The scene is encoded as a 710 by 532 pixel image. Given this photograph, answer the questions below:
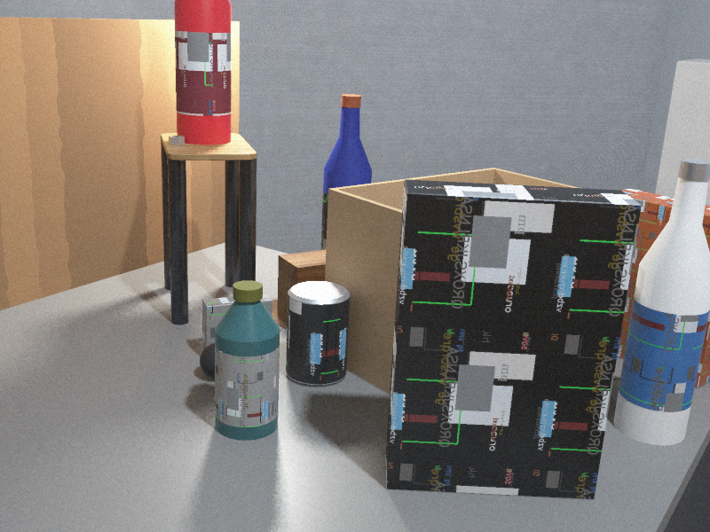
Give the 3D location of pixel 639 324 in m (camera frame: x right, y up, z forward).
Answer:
(0.299, -0.062, 0.849)

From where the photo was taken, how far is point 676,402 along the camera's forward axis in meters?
0.851

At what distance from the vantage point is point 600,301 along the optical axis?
0.701 metres

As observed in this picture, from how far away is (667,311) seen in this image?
2.698 ft

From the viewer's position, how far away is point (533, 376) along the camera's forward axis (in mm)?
724

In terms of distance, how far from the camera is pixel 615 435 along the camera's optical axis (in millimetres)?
881

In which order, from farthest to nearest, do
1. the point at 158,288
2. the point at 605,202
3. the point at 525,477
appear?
the point at 158,288, the point at 525,477, the point at 605,202

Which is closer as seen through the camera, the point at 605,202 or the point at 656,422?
the point at 605,202

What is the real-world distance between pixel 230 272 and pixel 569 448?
2.209 feet

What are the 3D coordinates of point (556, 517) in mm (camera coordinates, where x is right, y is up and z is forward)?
(183, -228, 733)

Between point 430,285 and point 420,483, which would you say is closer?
point 430,285

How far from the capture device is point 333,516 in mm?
718

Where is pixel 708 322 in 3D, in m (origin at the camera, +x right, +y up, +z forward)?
(0.429, -0.068, 0.979)

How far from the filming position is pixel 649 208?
1.014 m

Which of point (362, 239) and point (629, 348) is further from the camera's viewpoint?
point (362, 239)

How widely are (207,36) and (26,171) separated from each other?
1.044 ft

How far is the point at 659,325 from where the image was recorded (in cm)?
83.0

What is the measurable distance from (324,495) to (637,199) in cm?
56.3

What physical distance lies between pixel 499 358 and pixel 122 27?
2.672 feet

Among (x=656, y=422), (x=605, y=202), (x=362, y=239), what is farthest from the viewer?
(x=362, y=239)

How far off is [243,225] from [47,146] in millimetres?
309

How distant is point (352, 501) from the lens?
74.1 cm

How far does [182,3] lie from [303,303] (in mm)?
448
